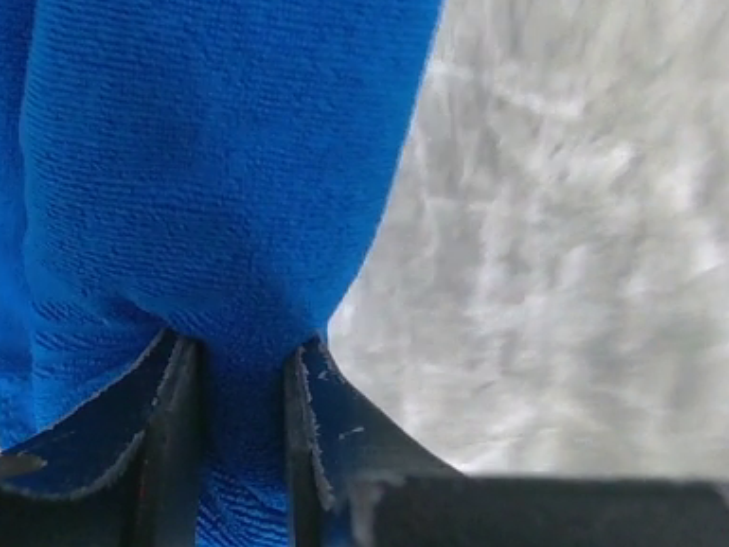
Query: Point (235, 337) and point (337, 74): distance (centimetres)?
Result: roughly 4.5 centimetres
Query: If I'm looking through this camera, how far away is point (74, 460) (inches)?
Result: Somewhere near 2.9 inches.
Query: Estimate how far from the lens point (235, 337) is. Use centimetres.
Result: That's 12.2 centimetres.
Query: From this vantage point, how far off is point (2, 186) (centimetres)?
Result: Roughly 13.7 centimetres.
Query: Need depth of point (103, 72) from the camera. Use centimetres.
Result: Somewhere near 10.6 centimetres.
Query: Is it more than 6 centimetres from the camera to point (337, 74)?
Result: yes
